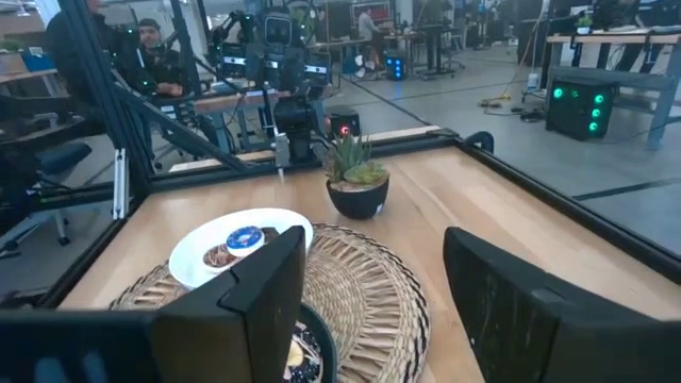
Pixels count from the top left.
Guess how far pixel 23,192 is from the lens. (Unit: mm)
731 mm
Guess how far pixel 302,88 is from the lens. (Unit: mm)
612 mm
Guess how far pixel 517,269 is from the lens. (Unit: mm)
77 mm
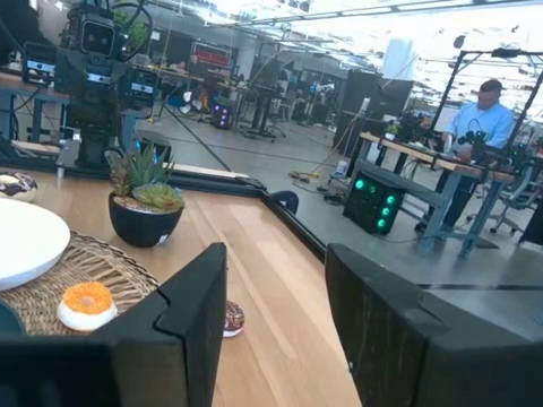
Guess how far pixel 513,310 is from the lens. (Unit: mm)
2943 mm
Guess how far pixel 244,50 is from the lens. (Unit: mm)
5025 mm
Guess how far pixel 390,46 is from the lens. (Unit: mm)
4737 mm
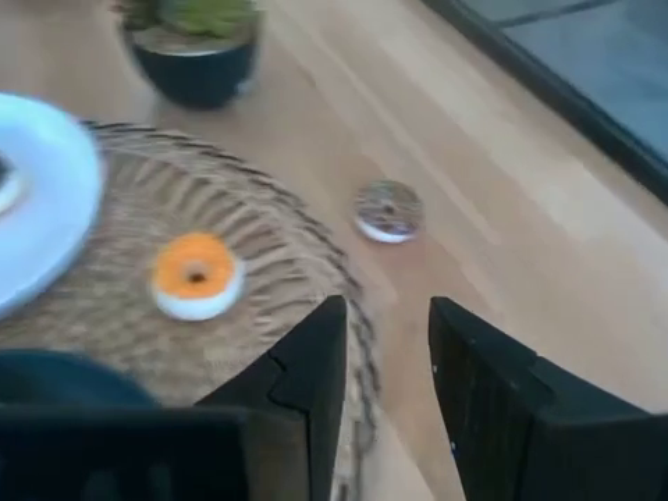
Guess how far pixel 608,416 is from the lens. (Unit: mm)
55 mm
Guess how far pixel 642,145 is from the lens. (Unit: mm)
367 mm
Guess how far pixel 251,99 is from the lens. (Unit: mm)
386 mm
